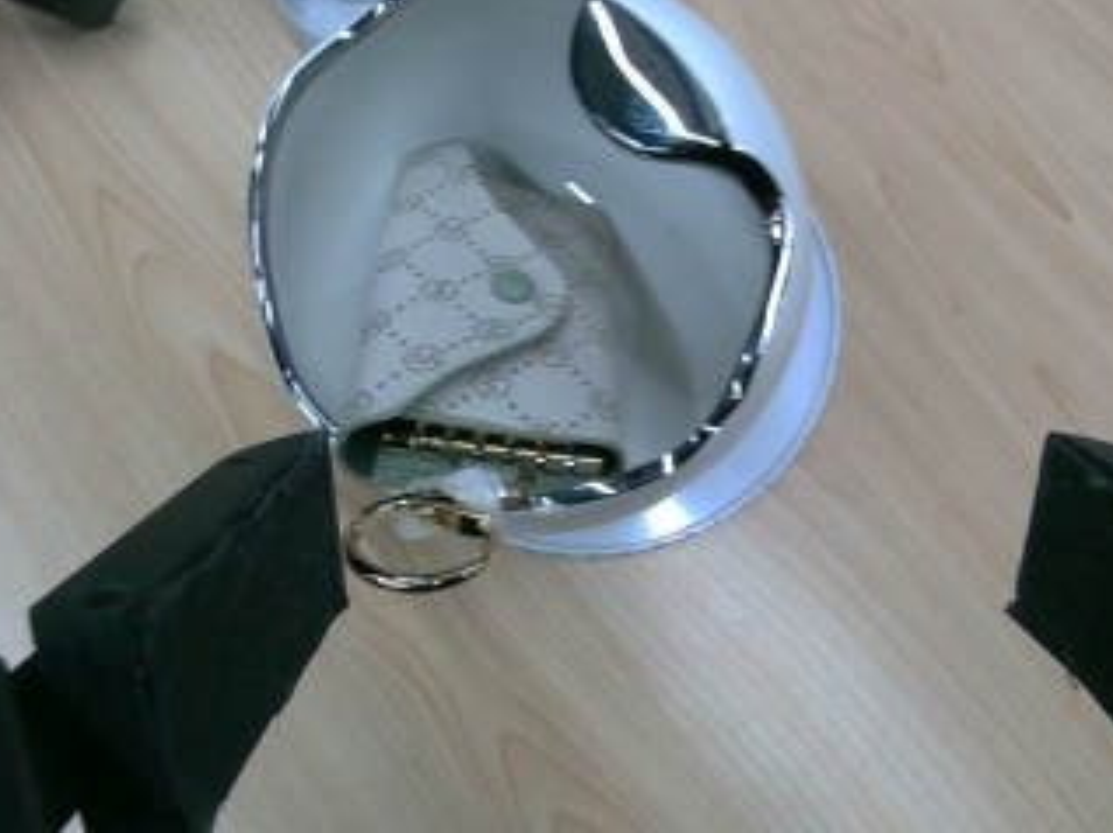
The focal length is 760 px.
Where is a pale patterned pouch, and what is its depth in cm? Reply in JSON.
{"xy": [484, 372], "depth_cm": 17.1}
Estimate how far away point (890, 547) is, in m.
0.25
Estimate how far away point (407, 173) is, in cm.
21.5
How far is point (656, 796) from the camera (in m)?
0.23
